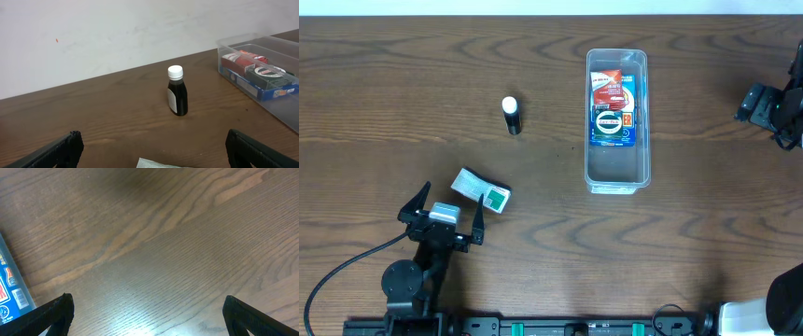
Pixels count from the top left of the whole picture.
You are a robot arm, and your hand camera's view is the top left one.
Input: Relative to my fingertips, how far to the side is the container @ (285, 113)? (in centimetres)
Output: Estimate: 24.6 centimetres right.
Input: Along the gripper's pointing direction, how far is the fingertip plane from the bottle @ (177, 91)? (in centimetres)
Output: Approximately 20.4 centimetres.
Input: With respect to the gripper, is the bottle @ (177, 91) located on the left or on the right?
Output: The bottle @ (177, 91)? right.
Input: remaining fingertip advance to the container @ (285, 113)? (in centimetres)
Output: Around 15.2 centimetres to go.
